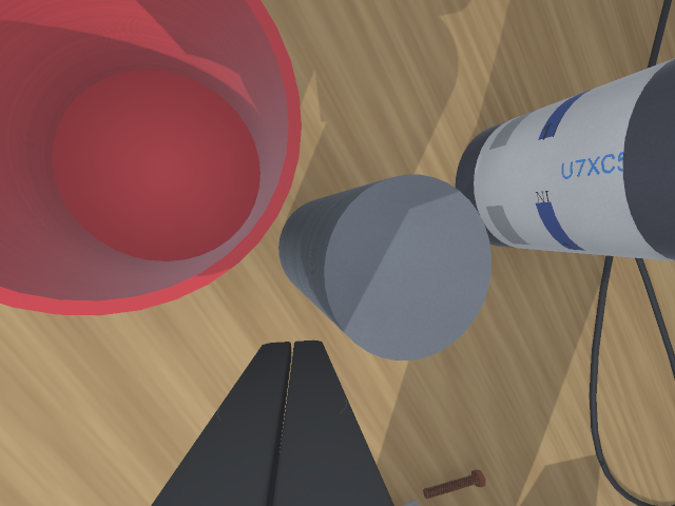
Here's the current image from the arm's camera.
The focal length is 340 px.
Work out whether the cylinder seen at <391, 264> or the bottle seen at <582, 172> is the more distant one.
The bottle.

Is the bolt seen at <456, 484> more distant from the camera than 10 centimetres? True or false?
True.

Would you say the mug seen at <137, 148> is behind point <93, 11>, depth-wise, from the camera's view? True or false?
True.

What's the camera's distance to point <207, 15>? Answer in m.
About 0.090 metres.

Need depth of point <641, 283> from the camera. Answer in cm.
About 23.6 centimetres.

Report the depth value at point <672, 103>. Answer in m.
About 0.096 metres.

